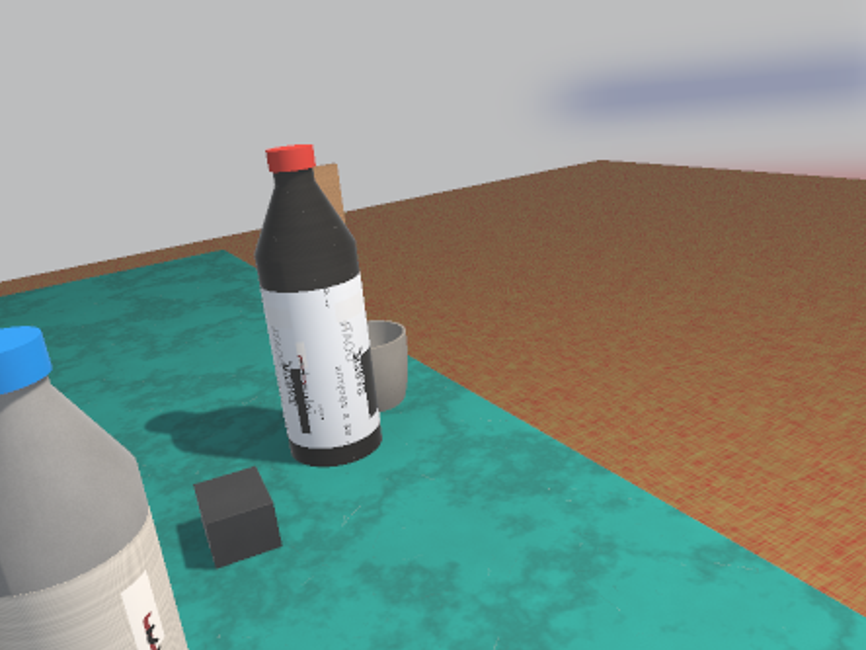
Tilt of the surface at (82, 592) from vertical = 0°
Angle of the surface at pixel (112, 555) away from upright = 1°
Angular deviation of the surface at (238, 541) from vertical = 0°
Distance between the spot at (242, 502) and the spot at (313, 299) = 13 cm
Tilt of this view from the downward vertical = 70°
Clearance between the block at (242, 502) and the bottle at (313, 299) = 5 cm
